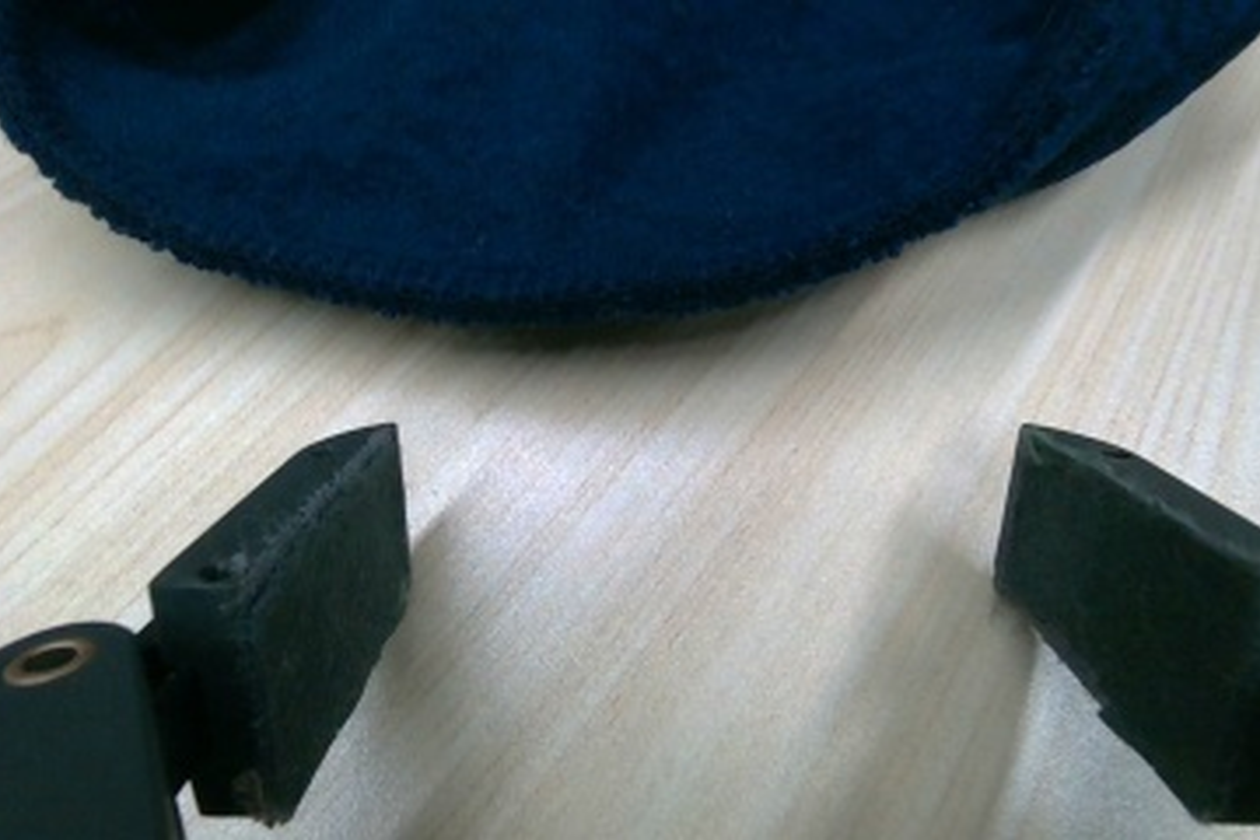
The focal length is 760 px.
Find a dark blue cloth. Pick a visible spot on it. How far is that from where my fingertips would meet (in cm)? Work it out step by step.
Where the fingertips would meet: at (702, 470), depth: about 11.4 cm
Dark blue cloth: at (579, 162), depth: about 12.1 cm
Ahead = object depth - fingertip depth = 12.1 - 11.4 = 0.7 cm
Right of the fingertips: about -1.9 cm
Down from the fingertips: about -4.9 cm
Straight-line distance = sqrt(ahead^2 + right^2 + down^2) = sqrt(0.7^2 + (-1.9)^2 + (-4.9)^2) = 5.3 cm
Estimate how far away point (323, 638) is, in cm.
7.0
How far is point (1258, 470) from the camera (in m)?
0.113
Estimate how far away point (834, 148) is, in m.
0.124
